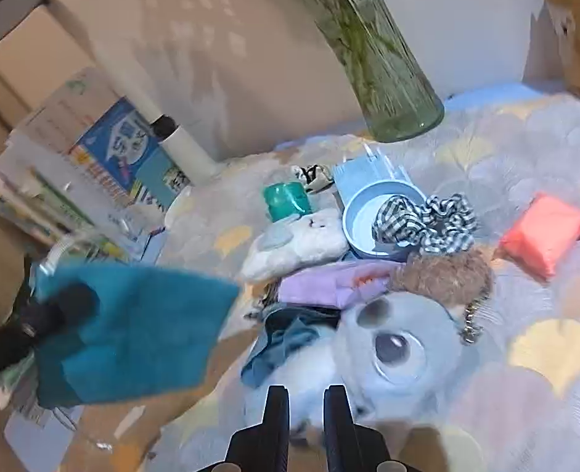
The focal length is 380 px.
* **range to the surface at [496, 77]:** 37.9 cm
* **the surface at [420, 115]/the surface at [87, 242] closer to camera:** the surface at [420, 115]
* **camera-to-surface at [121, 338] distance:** 17.4 cm
